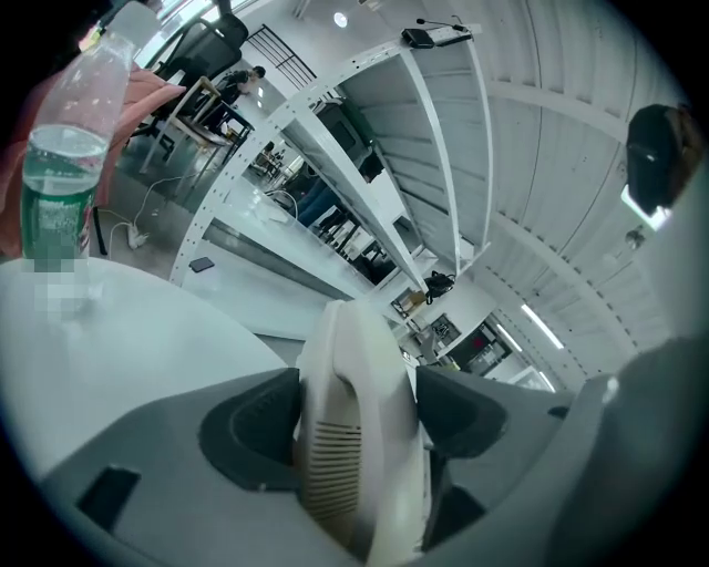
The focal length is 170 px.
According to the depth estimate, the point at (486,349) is 3.15 m from the camera.
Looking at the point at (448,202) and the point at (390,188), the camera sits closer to the point at (448,202).
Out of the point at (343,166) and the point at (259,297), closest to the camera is the point at (343,166).
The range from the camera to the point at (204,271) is 0.65 m.
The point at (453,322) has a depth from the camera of 3.08 m.
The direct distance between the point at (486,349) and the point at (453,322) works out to 1.26 m.
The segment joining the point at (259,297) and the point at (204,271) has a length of 0.32 m.
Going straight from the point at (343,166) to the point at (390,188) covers 3.32 m.
